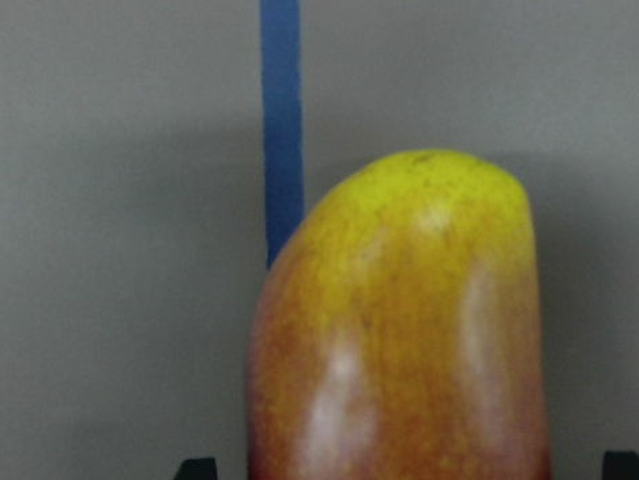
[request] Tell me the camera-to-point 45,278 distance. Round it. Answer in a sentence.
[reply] It's 7 inches away.
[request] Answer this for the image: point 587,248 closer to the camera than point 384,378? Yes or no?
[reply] No
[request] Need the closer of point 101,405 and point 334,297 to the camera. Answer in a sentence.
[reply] Point 334,297 is in front.
